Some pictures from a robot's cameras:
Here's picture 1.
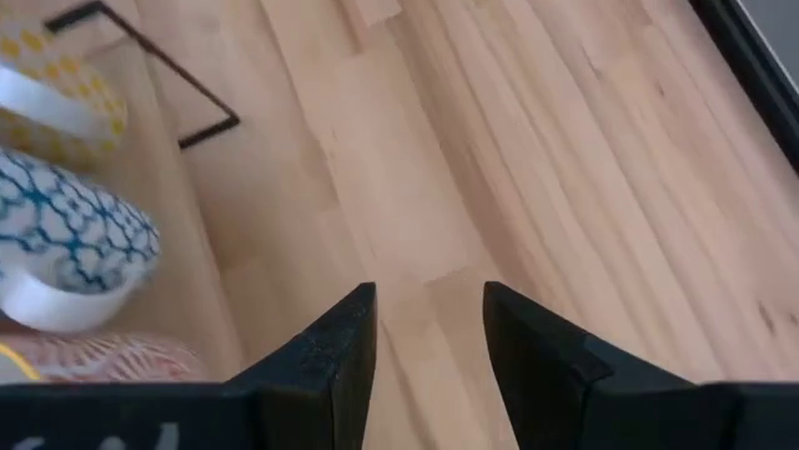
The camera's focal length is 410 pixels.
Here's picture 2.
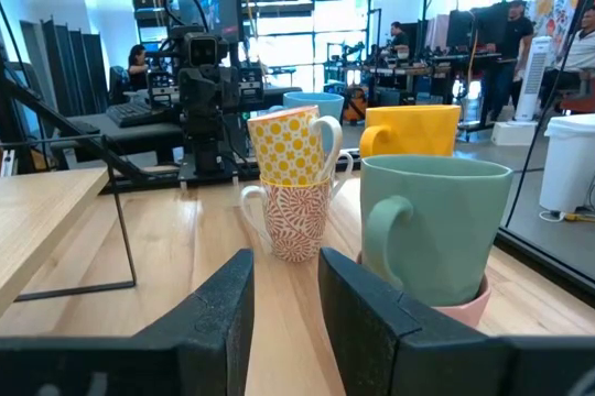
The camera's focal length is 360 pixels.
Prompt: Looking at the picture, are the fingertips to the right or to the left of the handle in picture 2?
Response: Left.

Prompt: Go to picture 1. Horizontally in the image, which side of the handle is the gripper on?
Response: Right.

